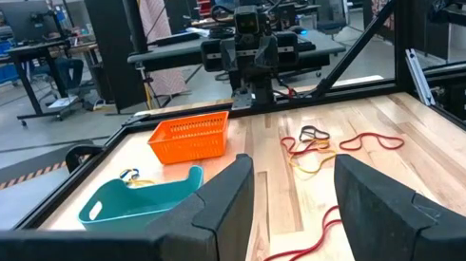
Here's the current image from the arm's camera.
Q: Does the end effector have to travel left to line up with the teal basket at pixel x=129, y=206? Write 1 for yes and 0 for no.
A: 1
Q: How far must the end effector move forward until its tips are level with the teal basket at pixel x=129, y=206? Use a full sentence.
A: The fingertips would draw level with the teal basket at pixel x=129, y=206 after a forward move of 29.1 centimeters.
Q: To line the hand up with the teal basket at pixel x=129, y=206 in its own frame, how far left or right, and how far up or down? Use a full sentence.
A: To center the teal basket at pixel x=129, y=206 on the tool axis, the gripper moves 22.0 centimeters to the left and 23.7 centimeters down.
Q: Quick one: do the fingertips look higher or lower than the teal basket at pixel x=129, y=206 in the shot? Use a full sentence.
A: The fingertips are higher in the shot.
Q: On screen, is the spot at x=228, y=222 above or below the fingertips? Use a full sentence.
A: The spot at x=228, y=222 appears below the fingertips in the frame.
